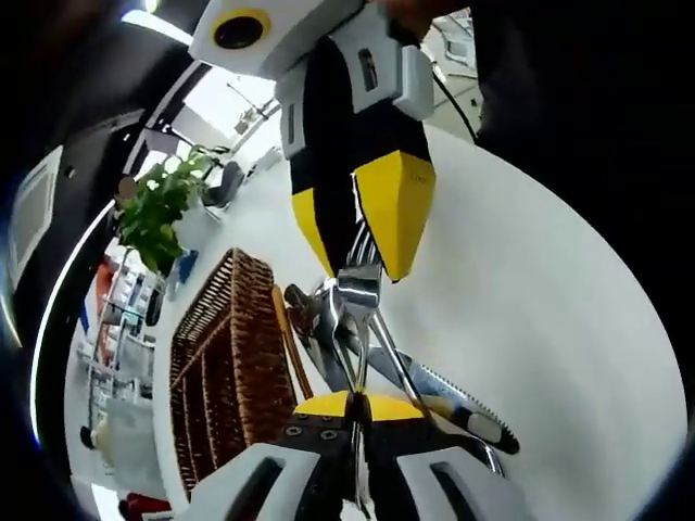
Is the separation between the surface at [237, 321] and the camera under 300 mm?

yes

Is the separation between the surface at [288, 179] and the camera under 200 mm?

no

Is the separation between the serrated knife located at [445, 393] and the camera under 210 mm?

yes

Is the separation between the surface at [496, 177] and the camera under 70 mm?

no

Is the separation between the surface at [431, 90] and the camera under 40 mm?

no

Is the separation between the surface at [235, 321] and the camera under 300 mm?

yes

